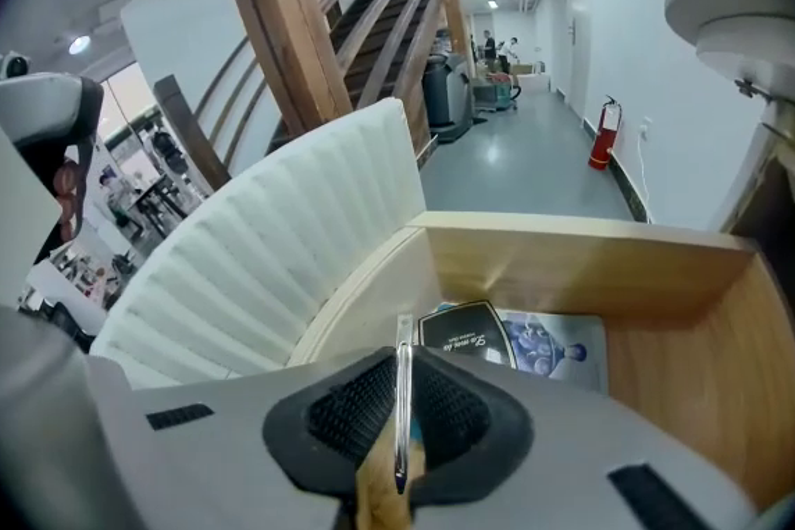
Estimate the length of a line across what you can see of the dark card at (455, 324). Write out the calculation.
Physical span ≈ 6.8 cm
Edge pixels: (422, 317), (506, 336)
Span in the image = √((506 − 422)² + (336 − 317)²) = 86 px
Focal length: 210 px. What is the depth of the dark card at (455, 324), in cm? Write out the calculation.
Distance from the camera = focal length × physical span ÷ span in the image = 210 × 6.8 ÷ 86 = 16.6 cm
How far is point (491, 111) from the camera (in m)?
2.28
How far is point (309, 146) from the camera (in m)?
0.08
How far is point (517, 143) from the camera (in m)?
1.59
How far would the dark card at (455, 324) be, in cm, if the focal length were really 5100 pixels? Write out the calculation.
Distance from the camera = focal length × physical span ÷ span in the image = 5100 × 6.8 ÷ 86 = 403.3 cm
